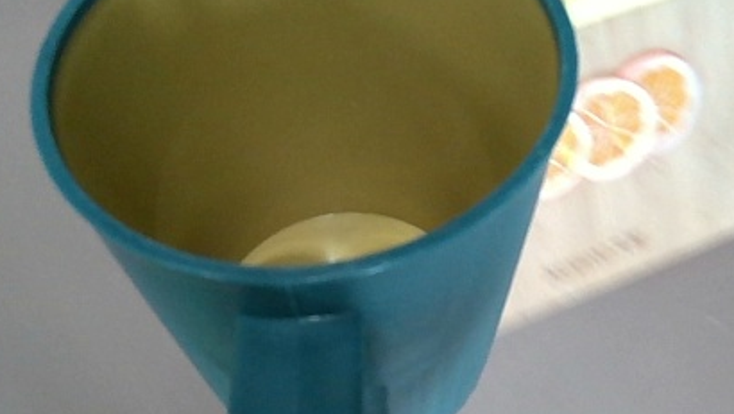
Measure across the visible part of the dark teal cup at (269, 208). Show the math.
Real span ≈ 7.9 cm
Edge pixels: (37, 132), (508, 288)
Span in the image = √((508 - 37)² + (288 - 132)²) = 496 px
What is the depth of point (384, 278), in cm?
9.5
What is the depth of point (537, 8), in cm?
11.3
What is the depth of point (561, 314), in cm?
47.8
